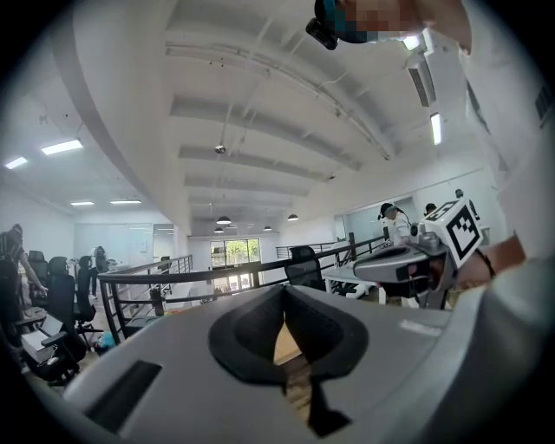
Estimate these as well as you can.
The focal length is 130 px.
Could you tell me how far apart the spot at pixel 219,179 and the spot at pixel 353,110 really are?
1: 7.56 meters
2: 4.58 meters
2: 4.58 meters
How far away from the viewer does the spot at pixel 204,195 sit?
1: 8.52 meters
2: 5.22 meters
2: 5.22 meters
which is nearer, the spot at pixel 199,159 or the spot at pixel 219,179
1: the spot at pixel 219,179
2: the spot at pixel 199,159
2: the spot at pixel 199,159
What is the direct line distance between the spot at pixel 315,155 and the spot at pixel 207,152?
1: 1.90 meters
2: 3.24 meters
2: 3.24 meters
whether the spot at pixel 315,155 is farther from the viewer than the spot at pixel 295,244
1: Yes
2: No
2: No
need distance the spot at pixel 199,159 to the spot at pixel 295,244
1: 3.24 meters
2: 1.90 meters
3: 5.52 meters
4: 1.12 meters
3: 5.52 meters
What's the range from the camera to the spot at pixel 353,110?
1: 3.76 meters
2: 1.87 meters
2: 1.87 meters
